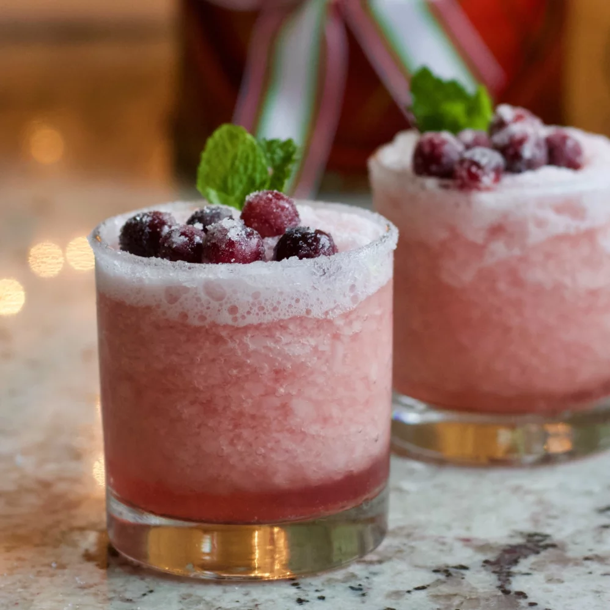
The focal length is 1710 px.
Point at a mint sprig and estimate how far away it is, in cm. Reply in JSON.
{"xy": [242, 165], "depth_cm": 50.5}
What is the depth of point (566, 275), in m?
0.532
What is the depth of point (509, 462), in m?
0.543
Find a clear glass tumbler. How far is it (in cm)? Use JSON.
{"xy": [246, 402], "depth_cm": 44.7}
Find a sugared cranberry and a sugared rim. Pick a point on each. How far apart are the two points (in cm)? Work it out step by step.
Sugared cranberry: at (304, 244), depth ≈ 44.8 cm
Sugared rim: at (235, 268), depth ≈ 43.9 cm
Gap in the image plane ≈ 1.9 cm
Depth gap = 44.8 - 43.9 = 0.9 cm
Total distance = √(gap in the image plane² + depth gap²) = √(1.9² + 0.9²) = 2.1 cm
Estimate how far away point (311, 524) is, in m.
0.462
